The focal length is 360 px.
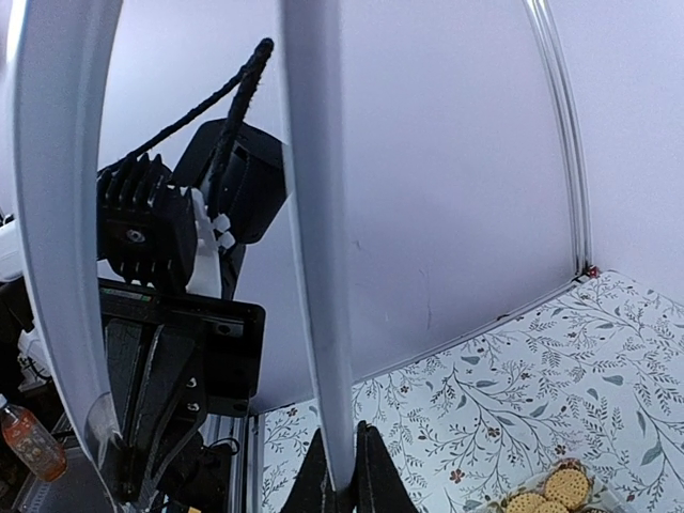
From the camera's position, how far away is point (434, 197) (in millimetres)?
565

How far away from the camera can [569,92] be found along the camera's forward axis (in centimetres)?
51.6

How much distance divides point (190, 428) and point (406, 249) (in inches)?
18.72

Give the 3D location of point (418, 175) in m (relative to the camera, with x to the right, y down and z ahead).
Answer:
(0.117, -0.122, 0.550)

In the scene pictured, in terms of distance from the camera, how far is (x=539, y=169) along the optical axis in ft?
1.902

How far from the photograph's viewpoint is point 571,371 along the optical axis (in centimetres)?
42.3

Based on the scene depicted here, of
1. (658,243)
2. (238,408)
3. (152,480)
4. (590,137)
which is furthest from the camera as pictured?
(590,137)

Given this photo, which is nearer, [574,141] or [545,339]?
[545,339]

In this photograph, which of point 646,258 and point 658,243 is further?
point 646,258

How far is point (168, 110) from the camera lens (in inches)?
18.03

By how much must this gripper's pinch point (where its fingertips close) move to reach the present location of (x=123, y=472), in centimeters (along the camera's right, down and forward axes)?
(-8.5, 3.1, 1.0)

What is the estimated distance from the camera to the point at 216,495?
0.400 meters

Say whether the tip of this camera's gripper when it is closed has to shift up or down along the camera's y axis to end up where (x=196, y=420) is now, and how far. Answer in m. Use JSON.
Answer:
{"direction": "down", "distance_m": 0.030}

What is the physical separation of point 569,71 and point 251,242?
2.029ft

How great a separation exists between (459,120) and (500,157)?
101 millimetres

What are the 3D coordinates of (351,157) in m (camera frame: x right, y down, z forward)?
(0.012, -0.143, 0.527)

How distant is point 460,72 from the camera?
19.93 inches

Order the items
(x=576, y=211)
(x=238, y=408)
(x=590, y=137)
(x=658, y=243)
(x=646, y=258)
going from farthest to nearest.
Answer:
(x=576, y=211) → (x=590, y=137) → (x=646, y=258) → (x=658, y=243) → (x=238, y=408)

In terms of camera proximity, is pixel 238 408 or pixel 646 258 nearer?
pixel 238 408

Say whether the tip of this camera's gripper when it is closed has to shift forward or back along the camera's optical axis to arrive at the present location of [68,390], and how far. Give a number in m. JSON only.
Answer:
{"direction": "back", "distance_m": 0.037}

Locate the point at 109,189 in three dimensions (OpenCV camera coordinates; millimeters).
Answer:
(-74, -21, 98)

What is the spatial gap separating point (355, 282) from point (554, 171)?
1.382 ft

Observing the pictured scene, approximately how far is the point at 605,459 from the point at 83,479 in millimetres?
832

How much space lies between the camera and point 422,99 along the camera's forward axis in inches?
20.20

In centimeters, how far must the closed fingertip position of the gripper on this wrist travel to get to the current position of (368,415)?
44.6

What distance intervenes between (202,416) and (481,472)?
33.8 centimetres

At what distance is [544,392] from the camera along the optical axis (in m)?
0.412
